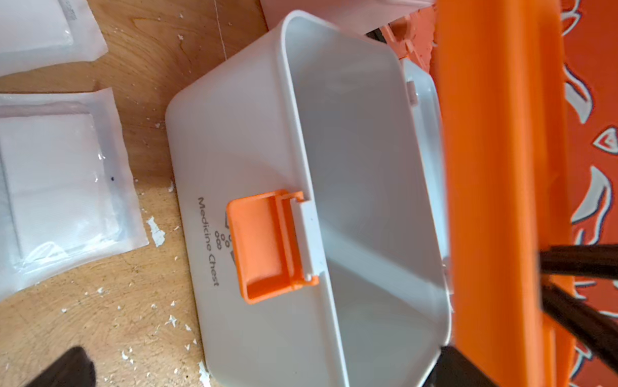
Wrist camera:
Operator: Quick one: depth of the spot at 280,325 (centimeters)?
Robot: 18.3 centimeters
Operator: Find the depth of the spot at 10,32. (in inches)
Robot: 6.5 inches
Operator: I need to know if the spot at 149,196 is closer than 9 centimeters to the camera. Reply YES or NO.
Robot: NO
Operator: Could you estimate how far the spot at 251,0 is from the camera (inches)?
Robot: 13.2 inches
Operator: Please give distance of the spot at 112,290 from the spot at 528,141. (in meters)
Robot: 0.230 meters
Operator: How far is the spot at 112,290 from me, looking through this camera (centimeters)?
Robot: 20.2 centimeters
